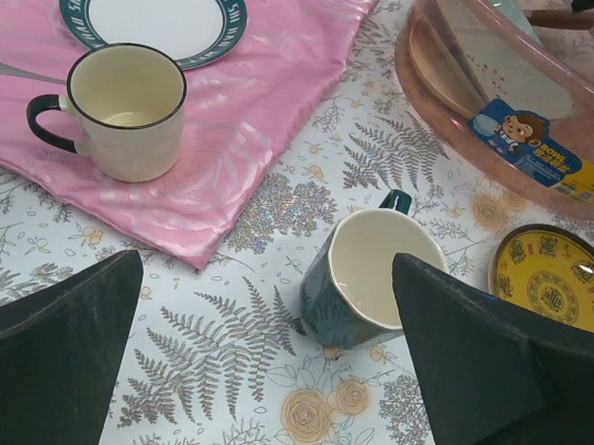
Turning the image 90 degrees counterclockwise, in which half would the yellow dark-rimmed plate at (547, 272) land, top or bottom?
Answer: top
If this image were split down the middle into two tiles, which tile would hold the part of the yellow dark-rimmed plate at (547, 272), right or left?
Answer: right
